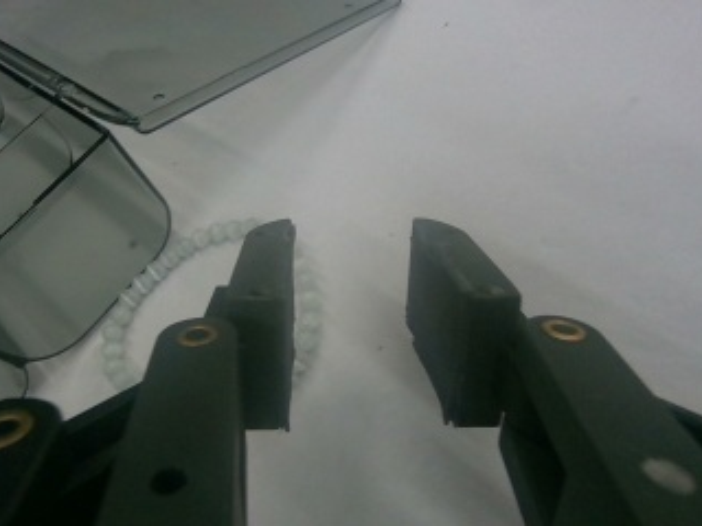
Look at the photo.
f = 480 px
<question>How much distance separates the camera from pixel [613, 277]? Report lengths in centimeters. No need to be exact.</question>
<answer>12cm or so.</answer>
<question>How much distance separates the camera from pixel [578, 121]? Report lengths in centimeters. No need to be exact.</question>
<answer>15cm or so.</answer>
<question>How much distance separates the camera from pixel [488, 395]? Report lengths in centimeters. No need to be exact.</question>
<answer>8cm or so.</answer>
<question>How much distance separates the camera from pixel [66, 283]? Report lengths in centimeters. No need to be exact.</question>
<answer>15cm or so.</answer>
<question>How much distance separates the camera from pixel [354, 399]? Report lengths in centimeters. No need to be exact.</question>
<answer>12cm or so.</answer>
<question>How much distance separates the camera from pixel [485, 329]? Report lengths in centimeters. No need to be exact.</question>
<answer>8cm or so.</answer>
